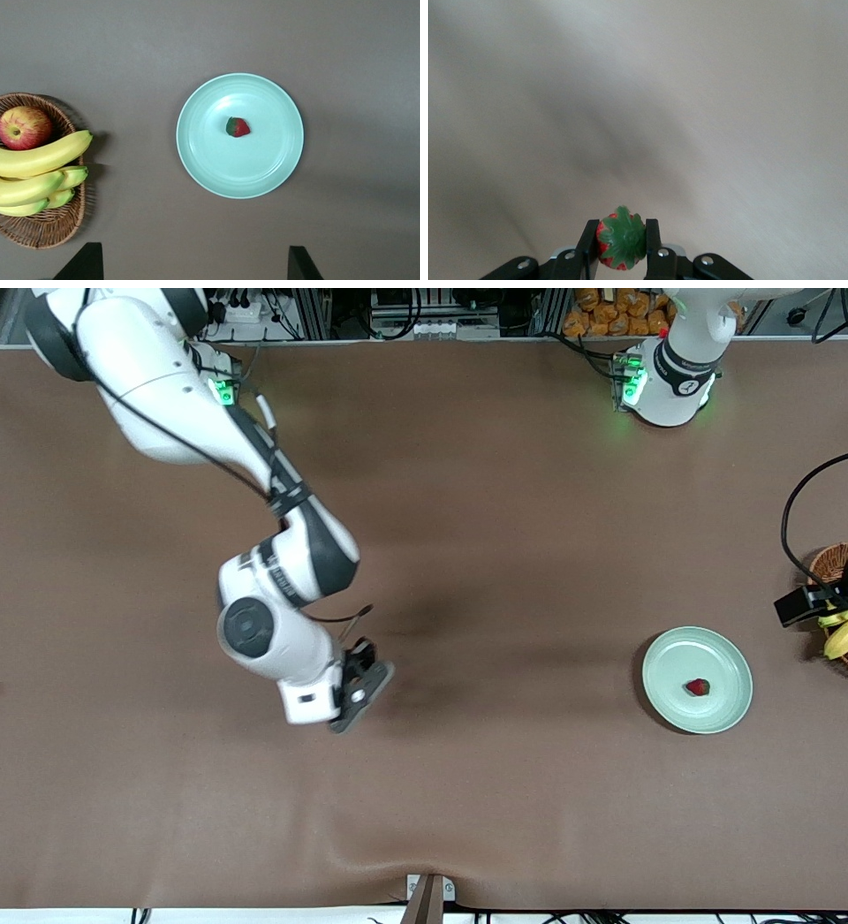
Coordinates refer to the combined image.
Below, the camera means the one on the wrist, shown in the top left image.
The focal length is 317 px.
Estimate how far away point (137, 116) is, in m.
0.533
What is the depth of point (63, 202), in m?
0.528
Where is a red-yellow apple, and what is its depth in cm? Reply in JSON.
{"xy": [24, 126], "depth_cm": 48.5}
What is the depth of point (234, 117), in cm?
50.5
